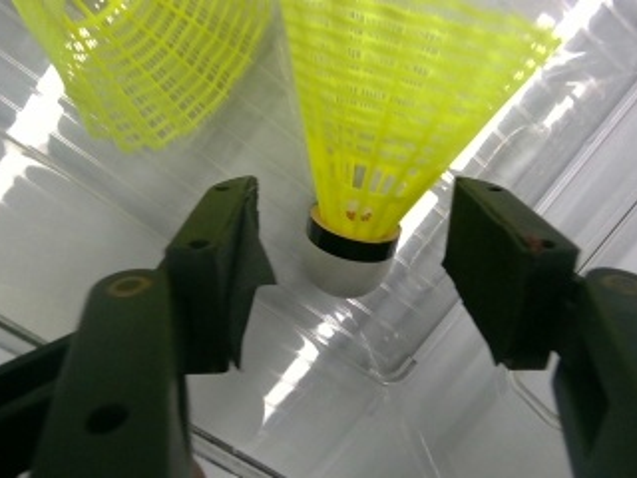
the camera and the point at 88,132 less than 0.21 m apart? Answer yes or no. yes
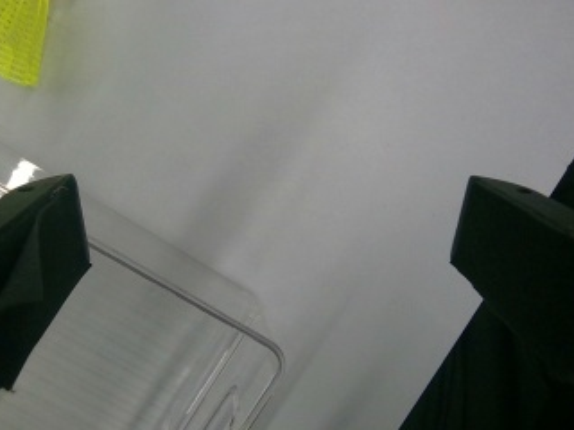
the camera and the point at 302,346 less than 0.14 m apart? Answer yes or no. no
